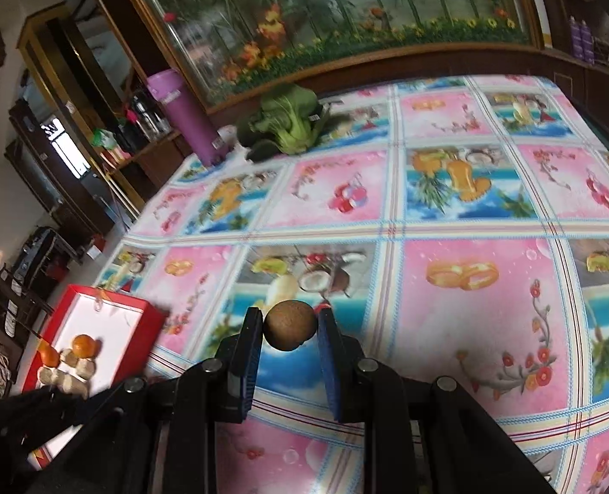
What's the distance to the spot at 219,213 from the camera position?
=> about 0.327m
Along the viewing direction, how far away is the spot at 471,294?
=> about 0.142m
Between the spot at 205,231 and the spot at 127,156, which is at greater depth?
=> the spot at 127,156
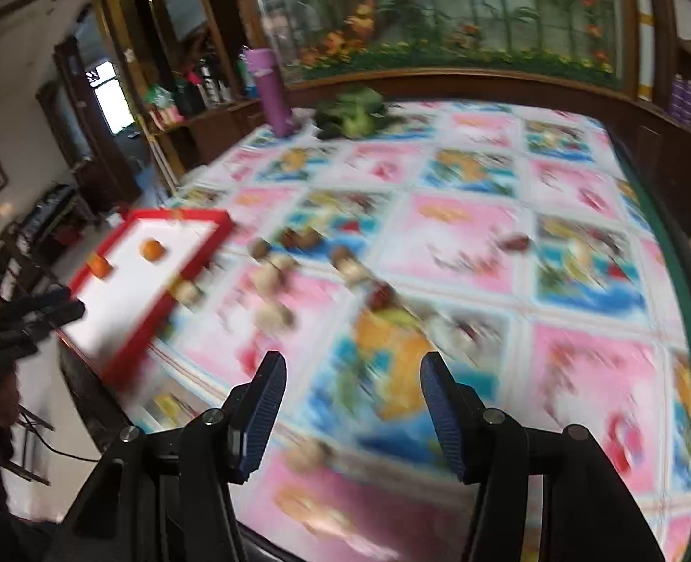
What's the distance to the spot at 469,94 from the camera position?
=> about 0.995m
Along the viewing direction, how far away is the spot at 248,514?
=> about 0.143m
Between the spot at 351,288 and the spot at 524,189, which is at greater depth?
=> the spot at 524,189
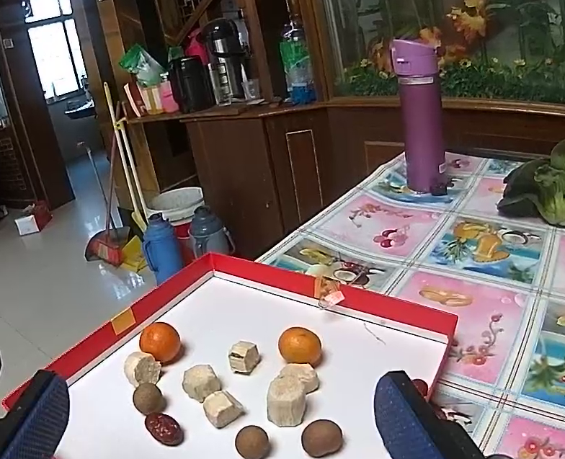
What's the distance to the spot at 52,194 from the camera position?
=> about 3.369m
Along the viewing direction, how far away is the spot at 448,135?
=> about 1.348m
Between the spot at 362,38 and the spot at 108,123, which is at greater depth?
=> the spot at 108,123
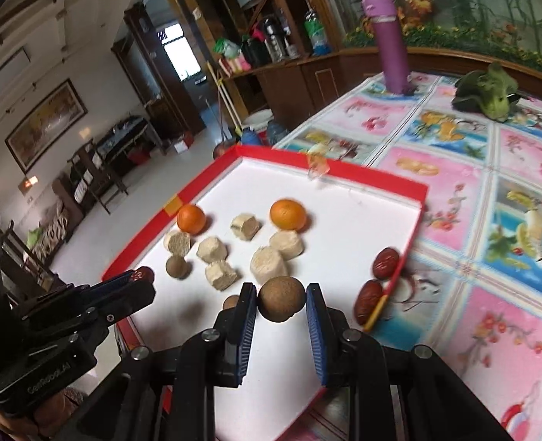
What's the distance to the spot at 189,317 from the camera position?
=> about 0.185m
Along the viewing direction, how far away is the spot at 142,100?
=> about 3.822m
Between the spot at 198,79 and the spot at 310,55, which is at greater depth?
=> the spot at 198,79
